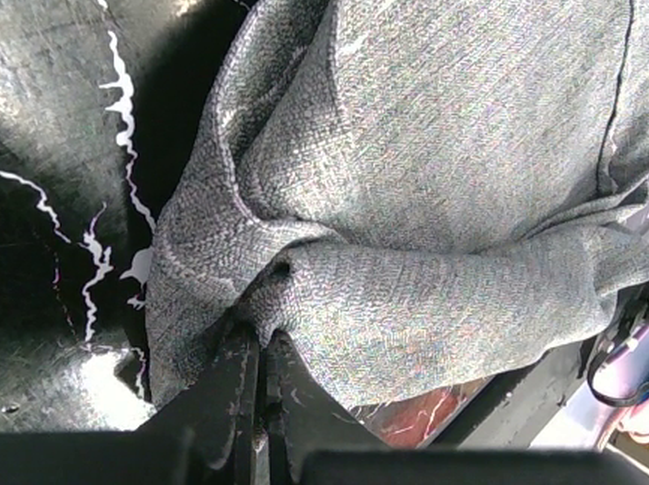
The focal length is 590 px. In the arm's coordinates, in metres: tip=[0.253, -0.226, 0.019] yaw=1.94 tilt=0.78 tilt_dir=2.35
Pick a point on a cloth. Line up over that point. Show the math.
Cloth: at (423, 156)
Going straight down, the gripper lands at: (243, 321)
Offset right in the picture ~ 0.067 m
Offset up in the picture ~ 0.030 m
Picture right, in the arm's axes = (cos(yaw), sin(yaw)) = (cos(1.94), sin(1.94)) = (-0.361, 0.933)
Picture up, in the arm's axes = (-sin(yaw), cos(yaw)) = (-0.933, -0.361)
Move = offset right * picture right + offset up * picture up = 0.067 * (-0.361, 0.933) + 0.030 * (-0.933, -0.361) = (-0.052, 0.052) m
Goal = tip + move = (0.253, -0.226) + (-0.052, 0.052) = (0.201, -0.174) m
Length of the move = sqrt((-0.052)**2 + 0.052**2) = 0.074 m
Lined up to begin with (within 0.02 m)? 0.074 >= 0.02, so no
